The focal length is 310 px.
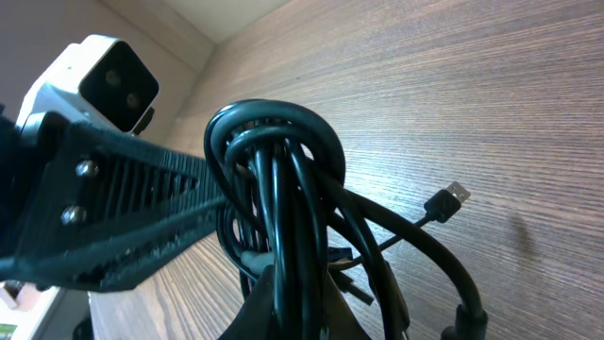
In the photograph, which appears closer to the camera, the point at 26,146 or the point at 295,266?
the point at 295,266

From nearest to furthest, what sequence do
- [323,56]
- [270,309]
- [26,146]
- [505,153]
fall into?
[270,309] < [26,146] < [505,153] < [323,56]

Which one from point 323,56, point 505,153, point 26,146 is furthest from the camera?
point 323,56

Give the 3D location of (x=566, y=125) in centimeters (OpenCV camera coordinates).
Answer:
(16.6, -2.7, 18.8)

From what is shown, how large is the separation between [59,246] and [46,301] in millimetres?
2324

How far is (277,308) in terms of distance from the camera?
0.070 metres

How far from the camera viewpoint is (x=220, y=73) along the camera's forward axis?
778 millimetres

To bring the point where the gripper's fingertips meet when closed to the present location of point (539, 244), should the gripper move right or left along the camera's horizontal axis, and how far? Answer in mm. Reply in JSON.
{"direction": "right", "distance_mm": 136}

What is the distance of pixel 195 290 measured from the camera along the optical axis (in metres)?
0.410

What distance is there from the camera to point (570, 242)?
16.3cm

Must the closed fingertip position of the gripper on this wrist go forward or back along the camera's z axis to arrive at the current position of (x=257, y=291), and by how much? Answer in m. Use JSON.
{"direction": "back", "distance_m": 0.020}

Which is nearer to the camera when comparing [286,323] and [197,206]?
[286,323]

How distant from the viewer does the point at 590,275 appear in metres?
0.152

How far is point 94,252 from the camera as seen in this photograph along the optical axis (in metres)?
0.115

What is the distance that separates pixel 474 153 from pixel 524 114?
0.040 m

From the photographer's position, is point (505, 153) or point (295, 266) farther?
point (505, 153)

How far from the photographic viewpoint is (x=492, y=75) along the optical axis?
23.9cm

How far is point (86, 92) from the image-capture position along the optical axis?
15.9 cm

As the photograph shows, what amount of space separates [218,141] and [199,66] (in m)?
0.918

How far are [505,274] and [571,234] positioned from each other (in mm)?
40

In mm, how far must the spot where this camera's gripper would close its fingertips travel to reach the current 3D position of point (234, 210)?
44

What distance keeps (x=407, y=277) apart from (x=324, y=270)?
0.164 metres

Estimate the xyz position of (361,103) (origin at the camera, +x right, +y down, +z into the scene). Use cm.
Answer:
(6.9, -7.2, 33.6)

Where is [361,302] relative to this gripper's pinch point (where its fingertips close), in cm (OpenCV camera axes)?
(4.8, 6.7, 13.8)

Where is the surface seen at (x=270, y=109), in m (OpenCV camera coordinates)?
(-0.008, -0.016, 0.083)

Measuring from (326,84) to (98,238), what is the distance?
1.116ft

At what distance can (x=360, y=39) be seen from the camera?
0.395 meters
